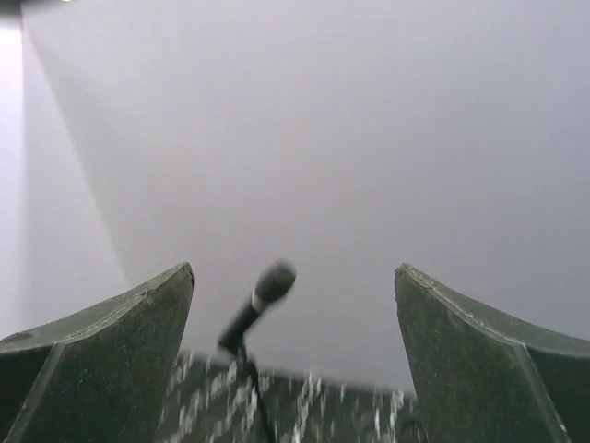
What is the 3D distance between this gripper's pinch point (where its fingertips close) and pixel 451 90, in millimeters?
559

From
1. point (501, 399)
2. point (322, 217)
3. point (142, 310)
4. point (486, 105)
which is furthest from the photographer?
point (322, 217)

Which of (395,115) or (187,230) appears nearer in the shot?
(395,115)

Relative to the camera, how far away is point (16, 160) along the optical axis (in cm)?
80.2

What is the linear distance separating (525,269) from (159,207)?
0.828 metres

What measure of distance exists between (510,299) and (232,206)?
0.608 m

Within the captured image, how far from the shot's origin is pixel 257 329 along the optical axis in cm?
97.4

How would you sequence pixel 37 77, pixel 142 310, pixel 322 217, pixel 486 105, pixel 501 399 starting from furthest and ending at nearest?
1. pixel 37 77
2. pixel 322 217
3. pixel 486 105
4. pixel 142 310
5. pixel 501 399

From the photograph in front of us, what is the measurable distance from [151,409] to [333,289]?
0.739 meters

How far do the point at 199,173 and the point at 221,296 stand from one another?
1.119 feet

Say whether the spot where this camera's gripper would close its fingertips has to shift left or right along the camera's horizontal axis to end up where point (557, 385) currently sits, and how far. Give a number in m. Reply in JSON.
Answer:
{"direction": "right", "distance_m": 0.043}

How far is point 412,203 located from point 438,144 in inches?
4.67

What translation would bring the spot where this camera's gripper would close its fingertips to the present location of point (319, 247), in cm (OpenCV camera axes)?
(5.4, 3.0, 65.3)

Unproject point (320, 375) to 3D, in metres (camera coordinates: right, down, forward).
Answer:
(0.066, 0.395, 0.950)

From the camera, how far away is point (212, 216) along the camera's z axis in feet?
2.874

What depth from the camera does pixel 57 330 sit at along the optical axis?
80mm

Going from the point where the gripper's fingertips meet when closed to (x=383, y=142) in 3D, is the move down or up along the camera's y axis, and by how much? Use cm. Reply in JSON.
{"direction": "up", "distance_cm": 17.1}

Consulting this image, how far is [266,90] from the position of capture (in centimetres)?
70.2

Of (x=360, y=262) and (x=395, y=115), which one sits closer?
(x=395, y=115)

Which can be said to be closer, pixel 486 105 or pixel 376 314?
pixel 486 105

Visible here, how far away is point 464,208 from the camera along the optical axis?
2.143 ft

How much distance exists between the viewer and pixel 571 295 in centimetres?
64.3

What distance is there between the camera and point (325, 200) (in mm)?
751

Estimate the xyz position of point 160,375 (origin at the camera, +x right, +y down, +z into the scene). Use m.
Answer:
(-0.044, 0.048, 0.116)

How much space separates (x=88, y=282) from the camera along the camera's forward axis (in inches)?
37.83

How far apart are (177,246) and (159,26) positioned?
1.700ft

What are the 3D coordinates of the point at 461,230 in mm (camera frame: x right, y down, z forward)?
(309, 9, 671)
